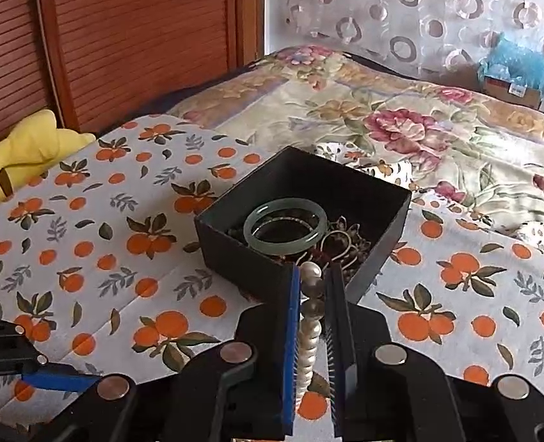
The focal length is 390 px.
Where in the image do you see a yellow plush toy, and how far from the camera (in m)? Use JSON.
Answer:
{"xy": [14, 157], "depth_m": 0.620}

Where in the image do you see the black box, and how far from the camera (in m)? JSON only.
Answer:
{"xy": [244, 267], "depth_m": 0.291}

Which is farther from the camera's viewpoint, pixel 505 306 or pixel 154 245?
pixel 154 245

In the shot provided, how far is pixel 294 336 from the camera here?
90 millimetres

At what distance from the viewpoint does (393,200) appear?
0.321 m

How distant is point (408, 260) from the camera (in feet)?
1.096

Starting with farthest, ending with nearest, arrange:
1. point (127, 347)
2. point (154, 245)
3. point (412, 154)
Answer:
1. point (412, 154)
2. point (154, 245)
3. point (127, 347)

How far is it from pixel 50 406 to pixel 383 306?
27.0 cm

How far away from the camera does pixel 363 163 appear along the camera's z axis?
0.881 meters

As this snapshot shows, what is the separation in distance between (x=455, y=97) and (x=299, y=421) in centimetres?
126.3

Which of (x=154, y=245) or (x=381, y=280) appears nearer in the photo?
(x=381, y=280)

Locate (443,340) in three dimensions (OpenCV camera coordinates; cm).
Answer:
(12.7, 9.4, 27.0)

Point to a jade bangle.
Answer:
[286,228]

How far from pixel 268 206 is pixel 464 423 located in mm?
300

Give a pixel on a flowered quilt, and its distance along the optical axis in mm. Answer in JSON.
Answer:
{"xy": [442, 131], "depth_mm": 1064}

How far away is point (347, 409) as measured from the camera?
0.237ft

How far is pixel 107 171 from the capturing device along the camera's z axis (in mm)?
449

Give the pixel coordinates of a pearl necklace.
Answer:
(307, 350)

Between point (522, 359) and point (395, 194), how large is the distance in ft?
0.572

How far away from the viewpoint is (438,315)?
288 millimetres

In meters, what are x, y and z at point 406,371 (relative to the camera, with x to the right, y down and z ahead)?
(0.026, 0.031, 0.073)

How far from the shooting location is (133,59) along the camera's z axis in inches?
40.29
